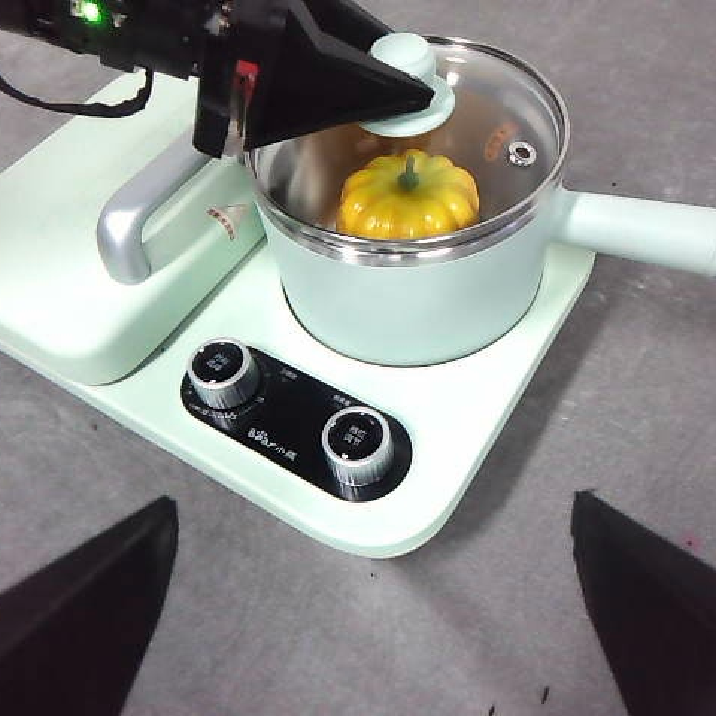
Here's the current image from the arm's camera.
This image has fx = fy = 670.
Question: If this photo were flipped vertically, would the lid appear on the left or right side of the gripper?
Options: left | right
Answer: right

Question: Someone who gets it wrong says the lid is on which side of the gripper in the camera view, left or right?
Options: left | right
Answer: left

